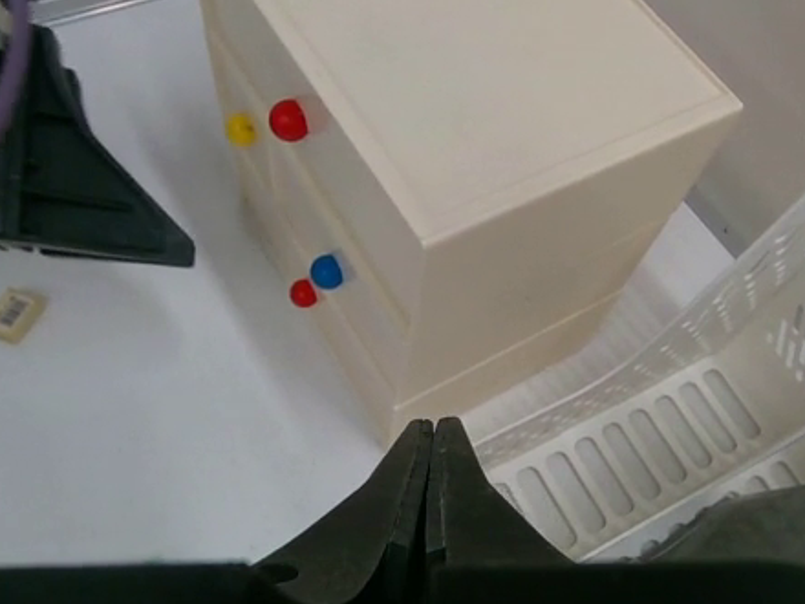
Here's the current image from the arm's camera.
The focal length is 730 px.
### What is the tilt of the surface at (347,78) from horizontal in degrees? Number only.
1

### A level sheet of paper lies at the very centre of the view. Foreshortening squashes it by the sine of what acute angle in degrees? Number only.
59

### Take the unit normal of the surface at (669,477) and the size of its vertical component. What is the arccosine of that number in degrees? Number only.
2

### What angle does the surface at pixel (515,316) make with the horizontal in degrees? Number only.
89

